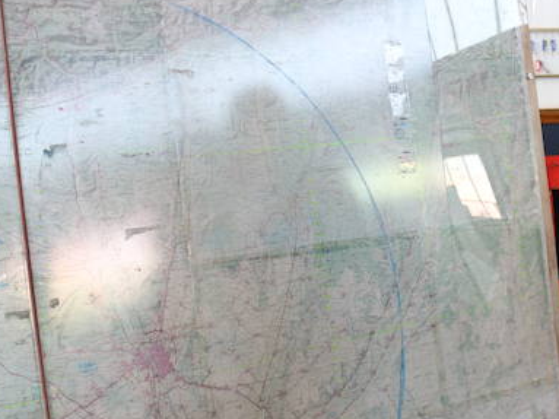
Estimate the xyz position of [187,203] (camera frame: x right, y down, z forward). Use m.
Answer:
(-0.11, -0.01, 1.13)

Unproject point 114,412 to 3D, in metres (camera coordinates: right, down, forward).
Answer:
(-0.19, 0.23, 1.09)

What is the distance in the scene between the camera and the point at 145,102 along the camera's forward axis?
112 centimetres

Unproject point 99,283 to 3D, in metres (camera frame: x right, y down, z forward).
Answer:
(-0.20, 0.09, 1.09)

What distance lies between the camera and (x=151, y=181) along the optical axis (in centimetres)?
112

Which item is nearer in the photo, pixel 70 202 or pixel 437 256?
pixel 70 202

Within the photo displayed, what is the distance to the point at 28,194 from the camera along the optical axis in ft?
3.47

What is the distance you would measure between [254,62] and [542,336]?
1.97 feet

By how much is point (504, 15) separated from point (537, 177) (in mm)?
249

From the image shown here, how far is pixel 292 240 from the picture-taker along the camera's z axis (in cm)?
119

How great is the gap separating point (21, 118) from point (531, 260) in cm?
75

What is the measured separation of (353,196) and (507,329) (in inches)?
12.8

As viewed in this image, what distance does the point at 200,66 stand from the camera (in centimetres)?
115

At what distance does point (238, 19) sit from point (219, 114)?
0.12 meters

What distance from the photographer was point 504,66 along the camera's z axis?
137 cm

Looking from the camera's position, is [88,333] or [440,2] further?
[440,2]

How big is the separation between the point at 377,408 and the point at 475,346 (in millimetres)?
182

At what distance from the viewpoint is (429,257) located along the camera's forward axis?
50.5 inches

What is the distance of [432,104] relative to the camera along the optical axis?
4.26ft

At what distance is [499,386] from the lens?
1.33 metres
